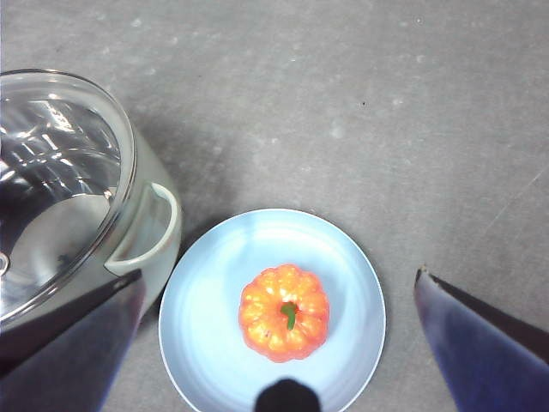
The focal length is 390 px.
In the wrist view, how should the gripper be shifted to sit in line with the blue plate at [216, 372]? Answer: left 2.2 in and down 7.4 in
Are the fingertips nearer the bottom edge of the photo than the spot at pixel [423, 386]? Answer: no
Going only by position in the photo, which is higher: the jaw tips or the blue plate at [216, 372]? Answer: the jaw tips
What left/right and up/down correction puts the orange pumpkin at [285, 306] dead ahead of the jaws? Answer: right 0.1 in and down 4.5 in
